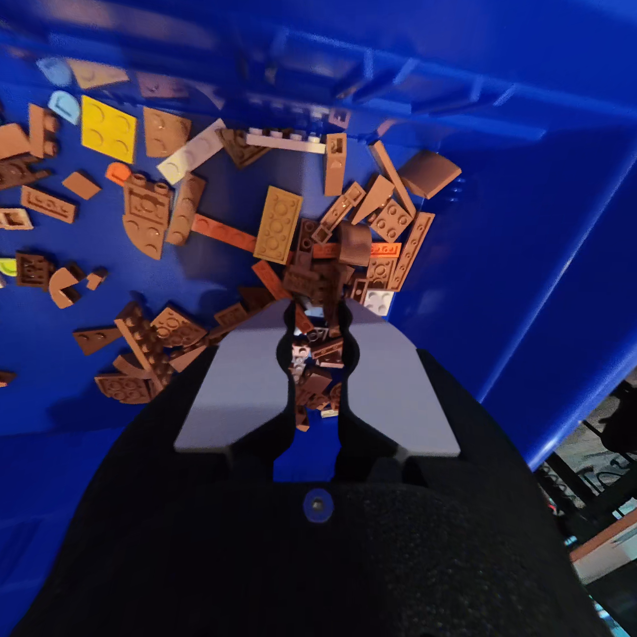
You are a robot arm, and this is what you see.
Query: Let me know the depth of the surface at [149, 249]. Tell me briefly.
Result: The surface at [149, 249] appears at a camera distance of 12.1 cm.
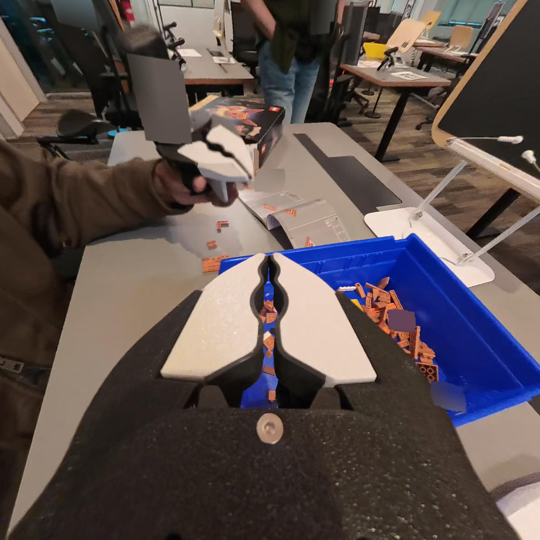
Query: Let me know the depth of the surface at [508, 4]. Tell me briefly.
Result: The surface at [508, 4] appears at a camera distance of 347.3 cm.
